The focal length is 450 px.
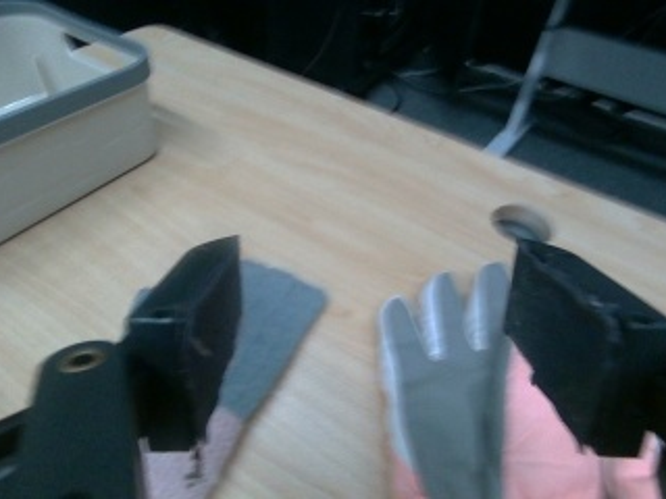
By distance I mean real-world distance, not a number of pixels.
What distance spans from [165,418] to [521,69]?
212.1 cm

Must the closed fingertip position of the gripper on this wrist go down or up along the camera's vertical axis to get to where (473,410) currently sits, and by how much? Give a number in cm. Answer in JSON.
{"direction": "down", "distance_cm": 7.0}

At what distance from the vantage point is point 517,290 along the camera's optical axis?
0.094 m

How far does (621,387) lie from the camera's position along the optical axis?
0.222ft

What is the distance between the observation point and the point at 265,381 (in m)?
0.246

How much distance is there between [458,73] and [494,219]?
5.091ft

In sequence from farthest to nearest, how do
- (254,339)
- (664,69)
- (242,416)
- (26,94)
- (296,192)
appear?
(664,69), (26,94), (296,192), (254,339), (242,416)

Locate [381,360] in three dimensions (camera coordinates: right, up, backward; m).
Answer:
(0.028, -0.063, -0.255)

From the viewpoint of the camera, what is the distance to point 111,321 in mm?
279

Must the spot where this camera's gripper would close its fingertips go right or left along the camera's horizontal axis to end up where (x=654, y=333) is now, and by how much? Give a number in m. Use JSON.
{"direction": "right", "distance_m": 0.038}

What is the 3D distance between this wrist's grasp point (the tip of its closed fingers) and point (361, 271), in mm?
210

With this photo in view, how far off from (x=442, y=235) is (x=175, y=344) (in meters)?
0.310

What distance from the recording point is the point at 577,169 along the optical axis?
1546 mm

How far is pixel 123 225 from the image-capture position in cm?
33.8

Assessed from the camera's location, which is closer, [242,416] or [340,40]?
[242,416]

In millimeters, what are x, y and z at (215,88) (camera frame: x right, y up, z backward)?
(-130, 179, -499)

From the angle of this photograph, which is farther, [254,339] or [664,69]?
[664,69]

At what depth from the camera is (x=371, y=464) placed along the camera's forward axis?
0.230 meters

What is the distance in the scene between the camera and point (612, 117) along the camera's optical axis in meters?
1.742

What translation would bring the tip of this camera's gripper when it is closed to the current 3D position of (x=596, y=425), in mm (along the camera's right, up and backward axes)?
(33, -19, 42)

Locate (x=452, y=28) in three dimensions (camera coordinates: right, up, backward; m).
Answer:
(0.426, 0.788, -1.604)

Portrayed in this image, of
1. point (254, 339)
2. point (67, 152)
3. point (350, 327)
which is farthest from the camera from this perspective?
point (67, 152)

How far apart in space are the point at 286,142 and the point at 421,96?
1.545 metres

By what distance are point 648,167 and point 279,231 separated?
1.701 m

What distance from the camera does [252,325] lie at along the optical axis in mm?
270

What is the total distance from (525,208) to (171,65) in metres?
0.427

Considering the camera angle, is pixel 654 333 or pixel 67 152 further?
pixel 67 152
